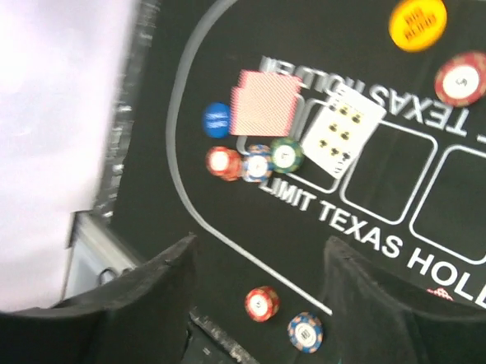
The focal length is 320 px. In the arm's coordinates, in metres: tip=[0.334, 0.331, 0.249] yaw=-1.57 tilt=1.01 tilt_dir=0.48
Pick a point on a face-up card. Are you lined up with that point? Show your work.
Face-up card: at (342, 132)
Going straight down, the gripper lands at: (392, 219)
Offset right in the image ≈ -0.054 m
Offset up in the image ≈ 0.094 m
Image right, in the arm's axes = (cos(yaw), sin(yaw)) = (cos(-1.57), sin(-1.57)) = (0.001, -1.000)
Image up, in the arm's axes = (-sin(yaw), cos(yaw)) = (1.000, 0.001)
Move = offset right × image right + offset up × image up = -0.054 × (0.001, -1.000) + 0.094 × (1.000, 0.001) = (0.094, 0.054) m
New position = tip + move = (0.334, 0.331) + (0.094, 0.054) = (0.428, 0.385) m
Length of the move = √(0.094² + 0.054²) = 0.108 m
Lined up (within 0.02 m)? 0.108 ≥ 0.02, so no
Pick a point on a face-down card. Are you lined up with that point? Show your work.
Face-down card: at (265, 103)
Going straight down, the gripper lands at: (392, 219)
Offset right in the image ≈ -0.157 m
Offset up in the image ≈ 0.142 m
Image right, in the arm's axes = (cos(yaw), sin(yaw)) = (cos(-1.57), sin(-1.57)) = (0.001, -1.000)
Image up, in the arm's axes = (-sin(yaw), cos(yaw)) = (1.000, 0.001)
Move = offset right × image right + offset up × image up = -0.157 × (0.001, -1.000) + 0.142 × (1.000, 0.001) = (0.142, 0.157) m
New position = tip + move = (0.334, 0.331) + (0.142, 0.157) = (0.476, 0.488) m
Length of the move = √(0.142² + 0.157²) = 0.212 m
Lined up (within 0.02 m)? 0.212 ≥ 0.02, so no
